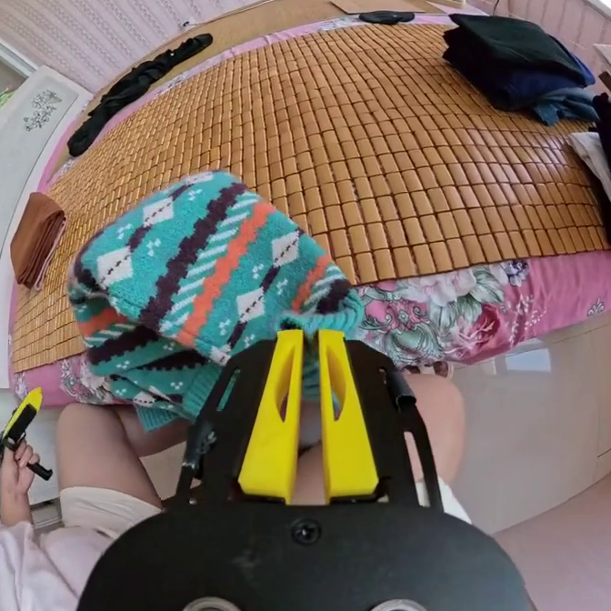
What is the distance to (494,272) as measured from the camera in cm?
27.0

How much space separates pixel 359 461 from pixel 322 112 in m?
0.52

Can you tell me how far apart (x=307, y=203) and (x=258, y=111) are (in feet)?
0.95

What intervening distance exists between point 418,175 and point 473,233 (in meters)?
0.11

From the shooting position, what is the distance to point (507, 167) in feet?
0.95

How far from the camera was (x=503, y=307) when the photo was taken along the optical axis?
261 mm

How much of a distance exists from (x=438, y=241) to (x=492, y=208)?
0.10 m

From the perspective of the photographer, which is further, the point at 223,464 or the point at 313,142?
the point at 313,142

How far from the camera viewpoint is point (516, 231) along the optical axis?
0.882 feet

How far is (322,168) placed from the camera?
13.89 inches

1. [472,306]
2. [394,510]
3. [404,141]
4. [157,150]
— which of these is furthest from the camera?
[157,150]

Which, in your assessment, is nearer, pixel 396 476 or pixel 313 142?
pixel 396 476

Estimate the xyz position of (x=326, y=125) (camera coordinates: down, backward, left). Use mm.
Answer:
(-311, -379, -36)

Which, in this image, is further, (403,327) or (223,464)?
(403,327)

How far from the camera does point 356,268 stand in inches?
12.13

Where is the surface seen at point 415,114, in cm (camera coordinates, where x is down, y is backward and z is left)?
(-33.4, -34.8, -18.5)

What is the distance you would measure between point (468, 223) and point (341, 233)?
17.2cm

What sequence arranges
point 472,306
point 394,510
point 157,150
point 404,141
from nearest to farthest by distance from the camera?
1. point 394,510
2. point 472,306
3. point 404,141
4. point 157,150

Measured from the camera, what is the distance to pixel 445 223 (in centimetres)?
29.4

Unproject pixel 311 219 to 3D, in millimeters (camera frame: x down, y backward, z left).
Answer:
(-117, -337, -8)

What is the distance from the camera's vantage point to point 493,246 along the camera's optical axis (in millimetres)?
272

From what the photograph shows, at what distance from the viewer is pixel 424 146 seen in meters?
0.33

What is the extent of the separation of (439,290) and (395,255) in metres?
0.07
